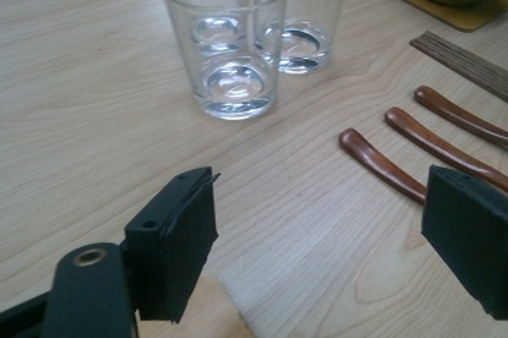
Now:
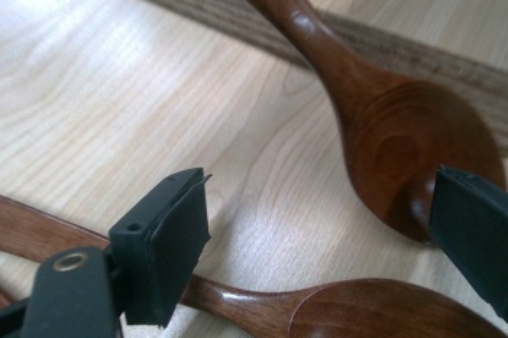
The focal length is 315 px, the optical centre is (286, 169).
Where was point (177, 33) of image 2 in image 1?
[449, 77]
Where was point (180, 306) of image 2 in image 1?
hidden
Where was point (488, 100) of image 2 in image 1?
out of view
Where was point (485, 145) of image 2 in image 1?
out of view
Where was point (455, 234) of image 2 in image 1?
on the gripper
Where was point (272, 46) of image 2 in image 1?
out of view
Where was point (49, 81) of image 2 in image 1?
[384, 83]
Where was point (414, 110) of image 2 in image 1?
out of view
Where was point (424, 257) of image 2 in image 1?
out of view
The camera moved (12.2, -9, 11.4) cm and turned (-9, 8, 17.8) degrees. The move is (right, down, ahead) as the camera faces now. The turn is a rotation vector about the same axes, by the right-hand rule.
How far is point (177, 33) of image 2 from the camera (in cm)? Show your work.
In image 1: (449, 77)
Lens distortion: small
Without the rotation = (449, 77) rotated by (9, -8, -17.8) degrees = (363, -13)
Disparity in x = 363 - 177 = 186 px
Pixels from centre = 363 - 286 = 77 px
Depth = (focal length * move right - pixels from centre * move ahead) / disparity = (315 * 12.2 - 77 * 11.4) / 186 = (3843 - 877.8) / 186 = 2965.2 / 186 = 15.9 cm
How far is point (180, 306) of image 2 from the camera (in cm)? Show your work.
In image 1: hidden, so can't triangulate
Estimated depth: about 9.9 cm
